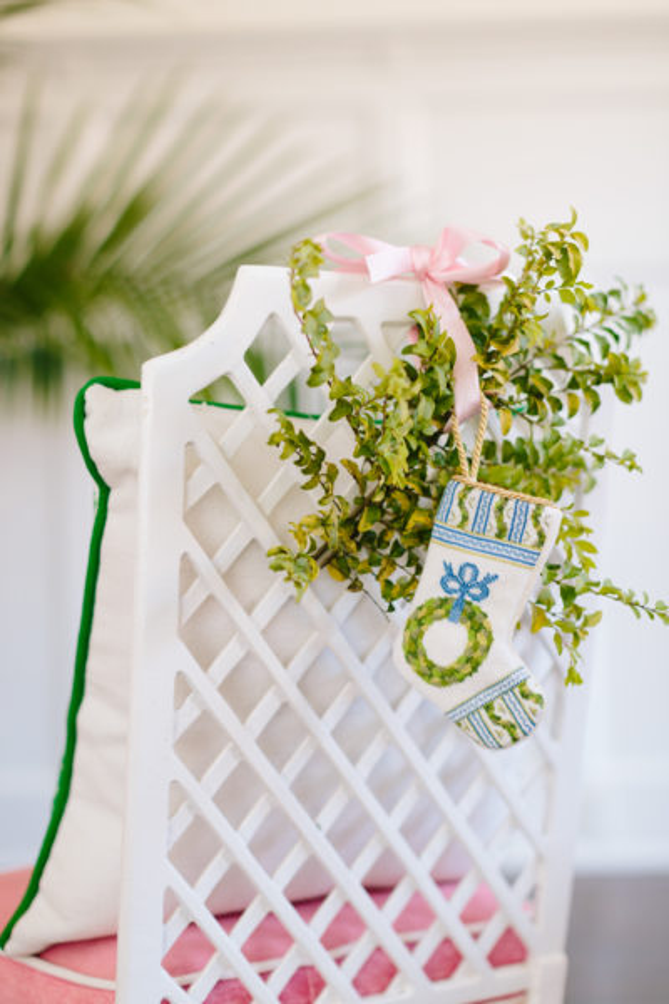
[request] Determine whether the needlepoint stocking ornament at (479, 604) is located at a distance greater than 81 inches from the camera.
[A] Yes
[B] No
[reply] B
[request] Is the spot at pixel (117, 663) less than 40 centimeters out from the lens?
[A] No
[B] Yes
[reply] A
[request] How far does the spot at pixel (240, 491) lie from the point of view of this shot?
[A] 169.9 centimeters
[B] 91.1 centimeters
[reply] B
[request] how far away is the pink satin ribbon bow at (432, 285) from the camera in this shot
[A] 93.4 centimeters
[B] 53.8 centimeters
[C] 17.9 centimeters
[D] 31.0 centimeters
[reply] A
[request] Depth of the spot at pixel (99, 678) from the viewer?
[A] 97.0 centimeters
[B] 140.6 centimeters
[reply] A
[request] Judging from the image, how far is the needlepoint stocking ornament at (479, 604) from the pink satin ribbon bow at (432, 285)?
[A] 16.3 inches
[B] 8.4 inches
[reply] B
